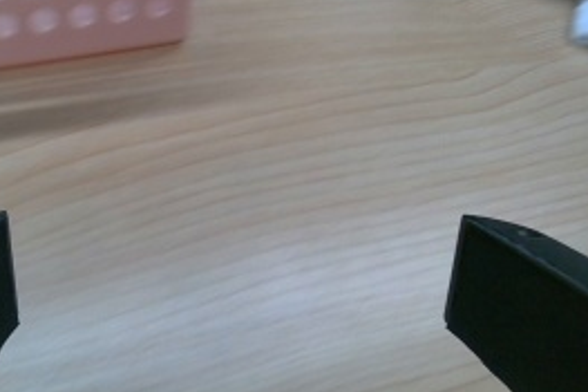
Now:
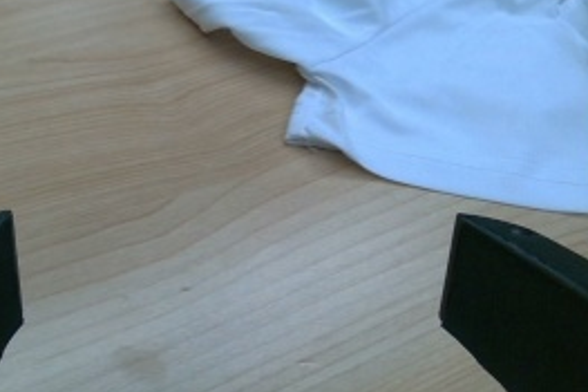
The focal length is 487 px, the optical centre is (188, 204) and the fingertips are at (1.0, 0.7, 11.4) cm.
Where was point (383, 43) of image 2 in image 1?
out of view
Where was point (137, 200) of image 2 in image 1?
[447, 68]
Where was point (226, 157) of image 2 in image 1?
[519, 47]
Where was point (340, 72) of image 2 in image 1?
out of view
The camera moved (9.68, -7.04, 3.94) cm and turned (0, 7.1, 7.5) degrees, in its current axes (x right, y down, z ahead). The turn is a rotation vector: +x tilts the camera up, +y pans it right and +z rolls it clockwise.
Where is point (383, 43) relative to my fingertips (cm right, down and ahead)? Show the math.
In image 1: out of view, so can't triangulate
Estimated depth: about 23.2 cm
Right of the camera = (x - centre x) * depth / focal length = (383 - 188) * 23.2 / 487 = 9.3 cm
Down from the camera = (y - centre y) * depth / focal length = (43 - 204) * 23.2 / 487 = -7.7 cm
From the fingertips = (right, down, depth) - fingertips = (9.3, -7.7, 23.2) - (1.0, 0.7, 11.4) = (8.3, -8.4, 11.8) cm
Between the fingers? no
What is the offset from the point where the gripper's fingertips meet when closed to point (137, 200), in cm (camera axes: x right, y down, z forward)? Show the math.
In image 1: (447, 68)
Lens distortion: small
With the camera's turn undone = (447, 68) rotated by (0, -7.1, -7.5) degrees = (356, 48)
Parallax in x = 356 - 137 = 219 px
Pixels from centre = 356 - 188 = 168 px
Depth = (focal length * move right - pixels from centre * move ahead) / parallax = (487 * 9.68 - 168 * 3.94) / 219 = (4714.16 - 661.92) / 219 = 4052.24 / 219 = 18.5 cm
Right of the camera = (x - centre x) * depth / focal length = (137 - 188) * 18.5 / 487 = -1.9 cm
Down from the camera = (y - centre y) * depth / focal length = (200 - 204) * 18.5 / 487 = -0.2 cm
From the fingertips = (right, down, depth) - fingertips = (-1.9, -0.2, 18.5) - (1.0, 0.7, 11.4) = (-2.9, -0.9, 7.1) cm
Between the fingers? no
